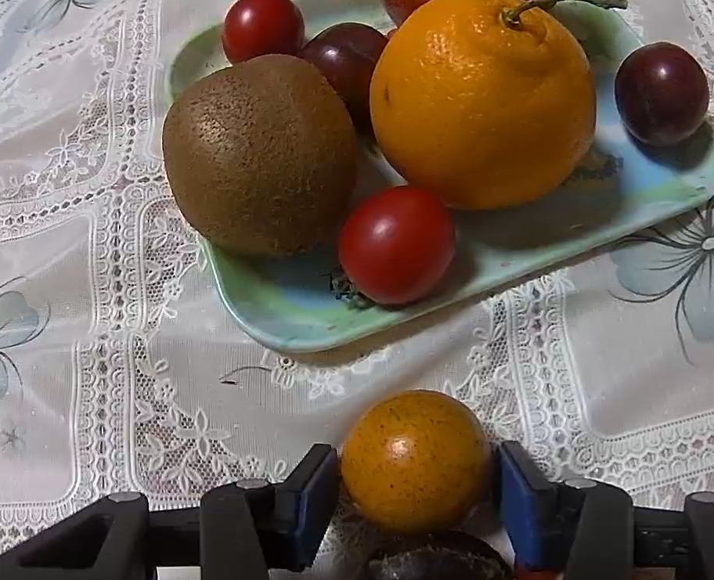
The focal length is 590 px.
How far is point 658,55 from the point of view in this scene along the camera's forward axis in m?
0.180

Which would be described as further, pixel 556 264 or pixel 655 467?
pixel 556 264

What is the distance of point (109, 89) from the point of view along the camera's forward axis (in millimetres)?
222

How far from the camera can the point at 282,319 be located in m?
0.174

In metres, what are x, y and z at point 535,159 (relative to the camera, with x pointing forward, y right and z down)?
(0.157, 0.050, -0.038)

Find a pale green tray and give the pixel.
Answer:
[296,322]

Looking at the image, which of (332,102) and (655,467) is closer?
(655,467)

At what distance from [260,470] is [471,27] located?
134 millimetres

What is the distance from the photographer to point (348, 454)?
0.138 m

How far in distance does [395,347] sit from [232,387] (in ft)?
0.163

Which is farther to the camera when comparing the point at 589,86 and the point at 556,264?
the point at 556,264

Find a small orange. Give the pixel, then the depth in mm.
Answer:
(415, 460), 129 mm

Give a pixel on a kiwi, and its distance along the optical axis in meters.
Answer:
(261, 153), 0.157 meters

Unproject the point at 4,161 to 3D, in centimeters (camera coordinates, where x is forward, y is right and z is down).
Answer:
(21.4, -15.4, -5.7)

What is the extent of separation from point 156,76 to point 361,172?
10.6 centimetres

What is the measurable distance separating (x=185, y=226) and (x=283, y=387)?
0.220 feet

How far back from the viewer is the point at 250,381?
0.167 m

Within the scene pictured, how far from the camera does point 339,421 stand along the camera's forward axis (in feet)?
0.531

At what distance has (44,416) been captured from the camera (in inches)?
6.18

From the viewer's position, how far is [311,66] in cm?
17.2
